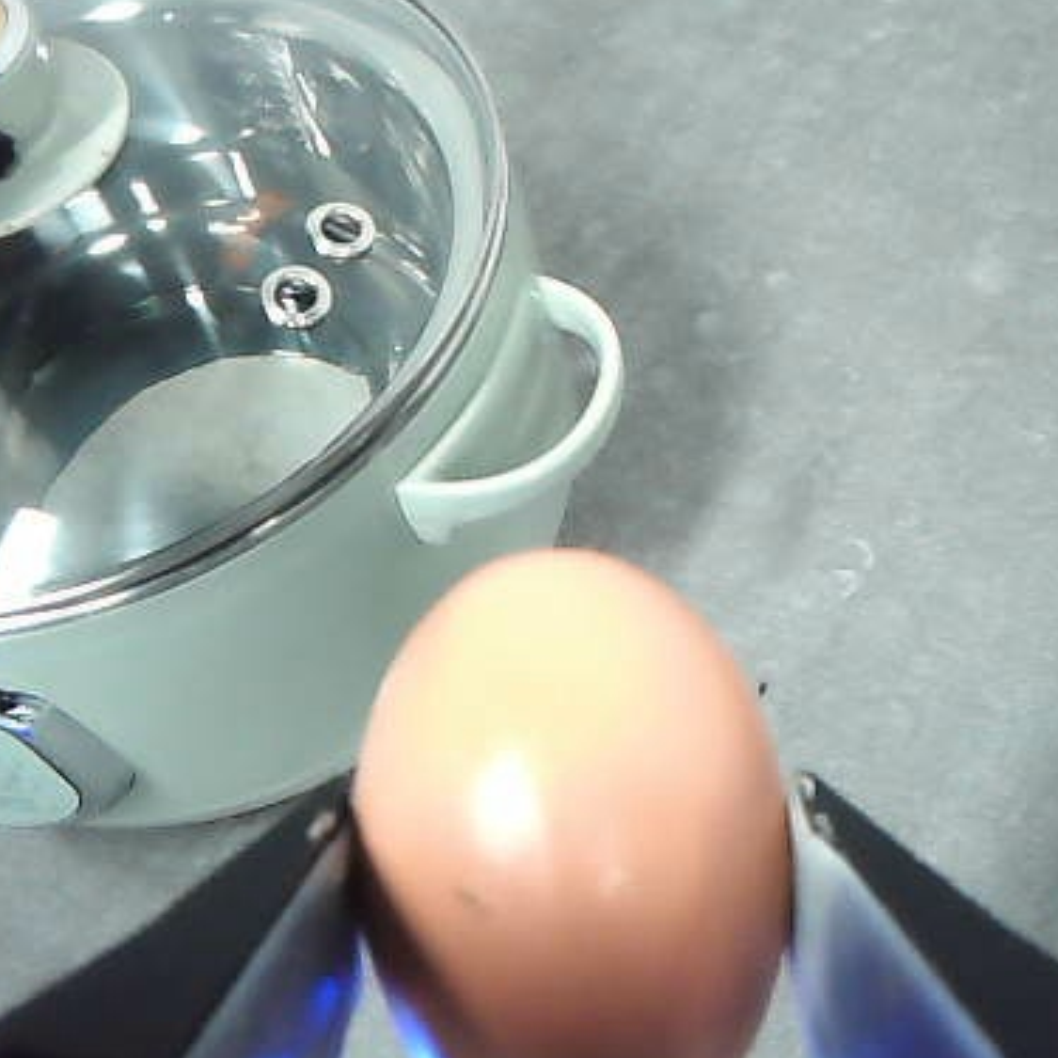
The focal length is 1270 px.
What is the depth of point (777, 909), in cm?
11.7
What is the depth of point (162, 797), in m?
0.343
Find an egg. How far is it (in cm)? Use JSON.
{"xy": [574, 844], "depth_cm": 10.5}
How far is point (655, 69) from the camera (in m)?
0.543
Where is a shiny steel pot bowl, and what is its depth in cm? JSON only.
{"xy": [80, 469], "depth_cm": 43.5}
